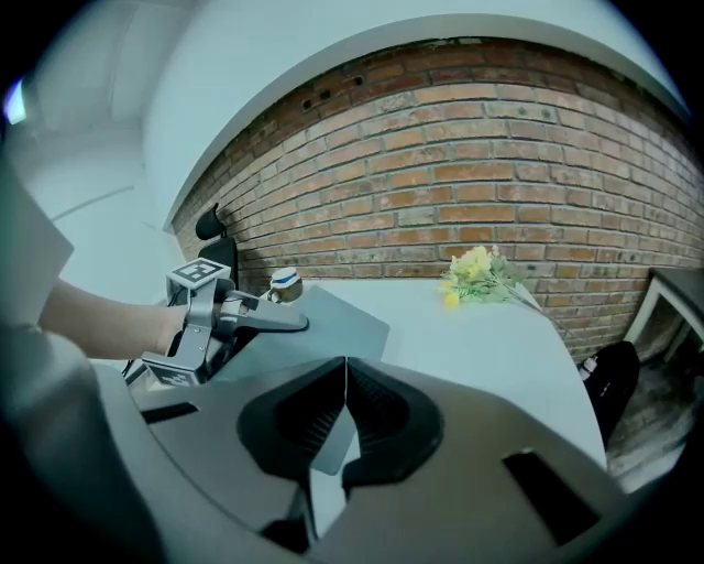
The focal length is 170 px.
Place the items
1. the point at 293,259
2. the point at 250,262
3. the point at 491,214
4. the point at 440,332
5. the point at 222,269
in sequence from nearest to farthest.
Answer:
the point at 222,269
the point at 440,332
the point at 491,214
the point at 293,259
the point at 250,262

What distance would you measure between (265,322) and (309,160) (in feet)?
1.92

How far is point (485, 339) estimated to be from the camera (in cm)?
22.0

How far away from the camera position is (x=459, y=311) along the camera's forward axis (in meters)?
0.30

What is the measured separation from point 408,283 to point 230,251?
2.753 feet

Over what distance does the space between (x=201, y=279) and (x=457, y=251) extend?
23.54 inches

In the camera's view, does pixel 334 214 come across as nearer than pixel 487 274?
No

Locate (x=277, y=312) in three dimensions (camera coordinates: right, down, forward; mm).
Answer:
(-85, 41, 188)

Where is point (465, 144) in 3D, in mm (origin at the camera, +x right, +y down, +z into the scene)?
(314, -358, 319)

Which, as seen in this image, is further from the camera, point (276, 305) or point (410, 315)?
point (410, 315)

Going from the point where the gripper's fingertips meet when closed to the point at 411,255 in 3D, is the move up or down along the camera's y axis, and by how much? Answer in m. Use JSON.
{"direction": "up", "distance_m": 0.130}

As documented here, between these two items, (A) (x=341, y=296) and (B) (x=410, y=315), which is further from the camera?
(A) (x=341, y=296)

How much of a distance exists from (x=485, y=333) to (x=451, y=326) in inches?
2.43

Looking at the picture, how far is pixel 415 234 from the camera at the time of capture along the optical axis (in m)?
0.49

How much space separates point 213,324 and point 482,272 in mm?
452

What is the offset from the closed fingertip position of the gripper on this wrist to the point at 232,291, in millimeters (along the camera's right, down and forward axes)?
(-141, -36, 81)

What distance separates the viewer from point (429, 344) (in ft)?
0.82

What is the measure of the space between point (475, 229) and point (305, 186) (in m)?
0.60

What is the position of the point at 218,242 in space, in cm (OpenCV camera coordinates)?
(-76.2, -20.7, 81.8)

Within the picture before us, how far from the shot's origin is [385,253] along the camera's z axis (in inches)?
22.28

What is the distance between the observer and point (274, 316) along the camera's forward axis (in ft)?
0.60

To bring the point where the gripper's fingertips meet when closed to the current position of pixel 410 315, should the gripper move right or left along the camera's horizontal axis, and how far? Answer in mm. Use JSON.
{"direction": "right", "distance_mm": 135}

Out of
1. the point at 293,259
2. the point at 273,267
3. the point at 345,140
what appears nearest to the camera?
the point at 345,140

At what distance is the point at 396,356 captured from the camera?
0.815ft

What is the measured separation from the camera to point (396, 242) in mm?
533

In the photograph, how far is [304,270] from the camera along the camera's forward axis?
769 mm

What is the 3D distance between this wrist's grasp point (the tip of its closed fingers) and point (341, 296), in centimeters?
35.0
